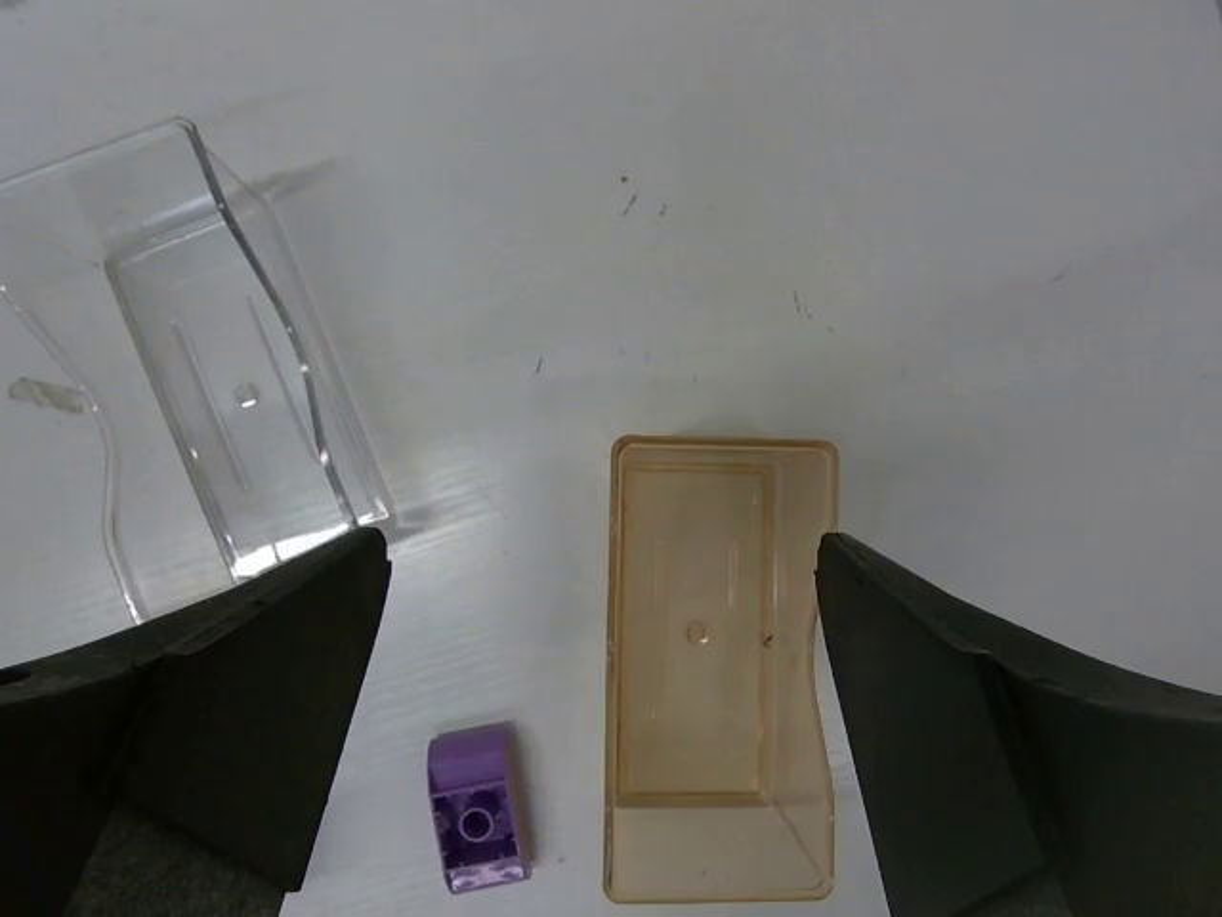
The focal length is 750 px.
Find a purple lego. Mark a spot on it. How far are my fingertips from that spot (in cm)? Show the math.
Where the fingertips would meet: at (598, 549), depth ≈ 14.9 cm
Purple lego: at (478, 807), depth ≈ 29.2 cm
Forward = object depth - fingertip depth = 29.2 - 14.9 = 14.3 cm
Right of the fingertips ≈ -5.3 cm
Down from the fingertips ≈ 11.9 cm
Total distance = √(forward² + right² + down²) = √(14.3² + (-5.3)² + 11.9²) = 19.3 cm
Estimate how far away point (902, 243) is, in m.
0.332
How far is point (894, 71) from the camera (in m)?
0.335
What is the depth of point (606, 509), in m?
0.320
